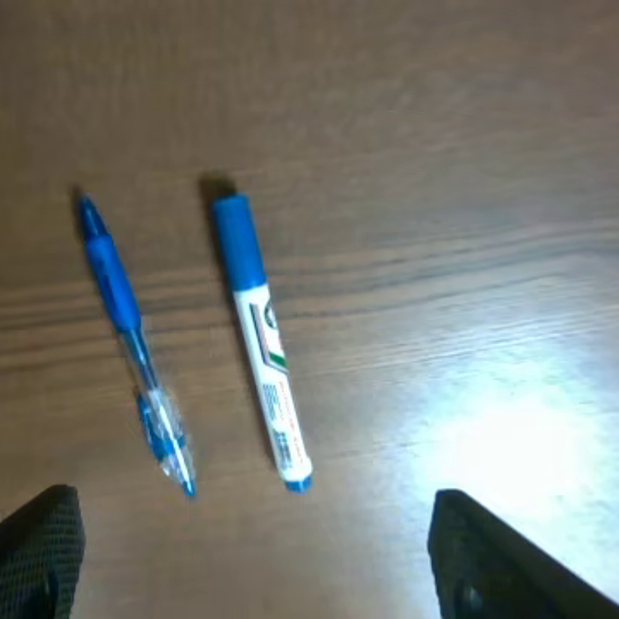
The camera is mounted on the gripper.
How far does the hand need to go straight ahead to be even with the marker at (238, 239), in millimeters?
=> 145 mm
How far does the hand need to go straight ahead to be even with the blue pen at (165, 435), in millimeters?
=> 134 mm
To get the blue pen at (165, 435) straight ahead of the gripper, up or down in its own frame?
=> down
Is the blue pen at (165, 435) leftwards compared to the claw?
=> yes
